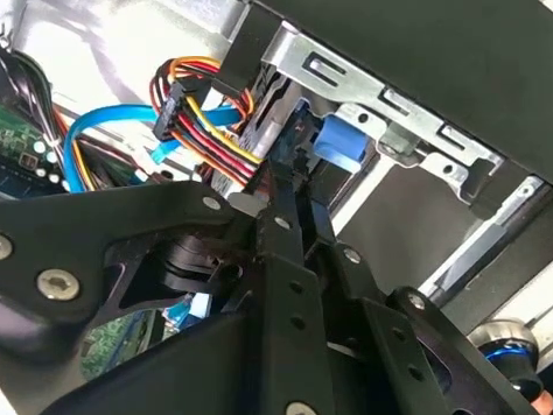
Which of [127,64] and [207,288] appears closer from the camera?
[207,288]

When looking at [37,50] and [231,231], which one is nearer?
[231,231]

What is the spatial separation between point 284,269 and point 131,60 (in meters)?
0.243

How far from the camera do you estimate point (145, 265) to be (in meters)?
0.104

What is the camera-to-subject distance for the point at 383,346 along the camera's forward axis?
88mm

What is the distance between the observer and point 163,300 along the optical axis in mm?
104

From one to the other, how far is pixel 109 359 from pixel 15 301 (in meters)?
0.385

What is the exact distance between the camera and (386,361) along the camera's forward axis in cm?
8.4

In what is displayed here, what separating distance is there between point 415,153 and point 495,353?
0.315m

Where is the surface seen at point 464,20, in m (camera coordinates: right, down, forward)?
(0.048, -0.048, 0.121)

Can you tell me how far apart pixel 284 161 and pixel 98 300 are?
104 millimetres

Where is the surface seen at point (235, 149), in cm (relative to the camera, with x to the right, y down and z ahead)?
(-1.4, -2.0, 15.8)

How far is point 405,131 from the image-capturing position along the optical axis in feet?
0.527

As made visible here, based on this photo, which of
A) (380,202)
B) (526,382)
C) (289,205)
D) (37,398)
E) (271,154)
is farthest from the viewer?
(526,382)

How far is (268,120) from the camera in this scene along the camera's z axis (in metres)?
0.170

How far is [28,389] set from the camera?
0.198ft

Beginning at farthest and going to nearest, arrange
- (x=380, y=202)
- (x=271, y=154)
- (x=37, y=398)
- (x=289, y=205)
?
(x=380, y=202) > (x=271, y=154) > (x=289, y=205) > (x=37, y=398)

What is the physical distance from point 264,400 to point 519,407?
0.062m

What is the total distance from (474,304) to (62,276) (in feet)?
0.488

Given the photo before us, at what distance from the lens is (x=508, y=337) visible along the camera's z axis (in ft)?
1.340

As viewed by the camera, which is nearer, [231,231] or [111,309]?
[111,309]

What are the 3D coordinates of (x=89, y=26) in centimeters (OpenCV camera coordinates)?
(-11.4, -11.1, 28.0)

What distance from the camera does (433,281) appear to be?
17.4 centimetres
